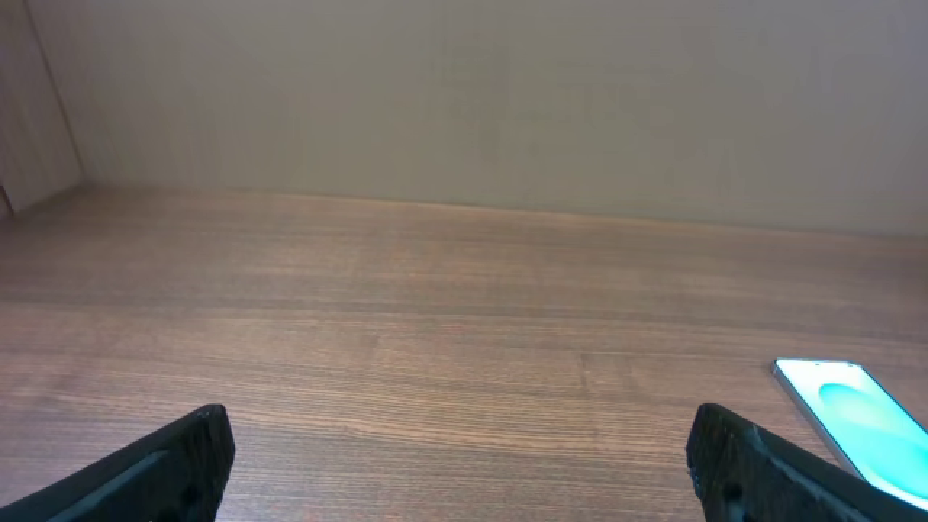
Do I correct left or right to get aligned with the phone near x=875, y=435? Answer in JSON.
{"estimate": "right"}

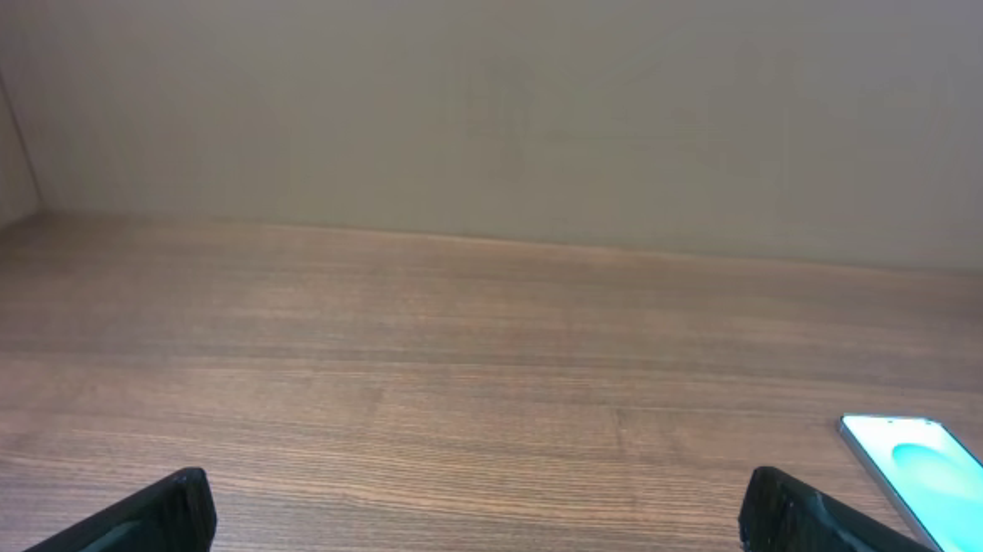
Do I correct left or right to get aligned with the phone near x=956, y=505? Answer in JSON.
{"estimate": "right"}

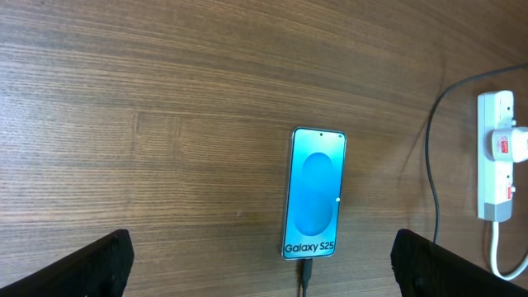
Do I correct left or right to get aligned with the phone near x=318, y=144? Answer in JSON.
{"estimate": "right"}

